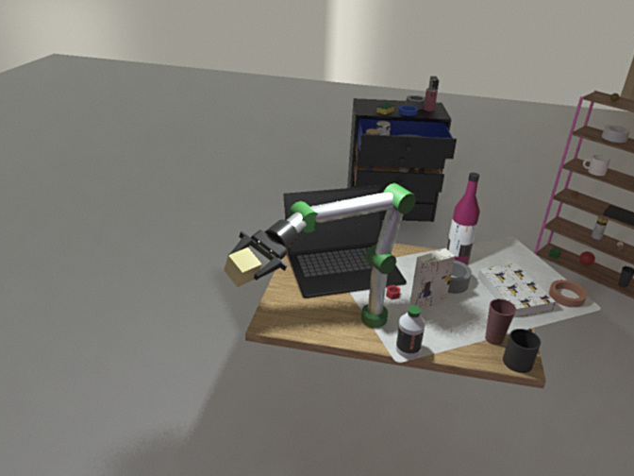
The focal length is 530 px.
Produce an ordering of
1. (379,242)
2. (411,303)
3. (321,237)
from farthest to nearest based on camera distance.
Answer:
(321,237)
(411,303)
(379,242)

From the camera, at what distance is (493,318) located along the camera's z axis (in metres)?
1.30

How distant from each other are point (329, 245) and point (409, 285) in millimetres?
288

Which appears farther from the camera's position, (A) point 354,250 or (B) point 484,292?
(A) point 354,250

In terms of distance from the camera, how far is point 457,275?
1.59 metres

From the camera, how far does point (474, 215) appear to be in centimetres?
154.3

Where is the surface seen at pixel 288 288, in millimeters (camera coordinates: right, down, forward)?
(-82, 145, 1526)

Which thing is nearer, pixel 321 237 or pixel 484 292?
pixel 484 292

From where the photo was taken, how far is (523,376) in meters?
1.26

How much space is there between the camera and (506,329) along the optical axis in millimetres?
1314

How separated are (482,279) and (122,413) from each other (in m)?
1.39

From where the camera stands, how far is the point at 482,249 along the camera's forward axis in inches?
68.18

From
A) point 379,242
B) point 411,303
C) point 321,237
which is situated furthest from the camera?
point 321,237

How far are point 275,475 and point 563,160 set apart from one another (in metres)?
2.04

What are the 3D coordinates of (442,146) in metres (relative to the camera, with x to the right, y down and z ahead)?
(0.651, -0.473, 2.734)

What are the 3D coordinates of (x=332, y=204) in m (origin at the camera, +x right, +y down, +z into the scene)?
(0.037, -0.078, 1.233)

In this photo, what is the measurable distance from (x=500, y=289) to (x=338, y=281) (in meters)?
0.47

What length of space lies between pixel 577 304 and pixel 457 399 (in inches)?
30.29

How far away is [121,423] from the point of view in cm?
195.0

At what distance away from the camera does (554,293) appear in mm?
1505

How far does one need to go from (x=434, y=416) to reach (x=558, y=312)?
751 millimetres

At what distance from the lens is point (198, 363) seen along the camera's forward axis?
2211 mm
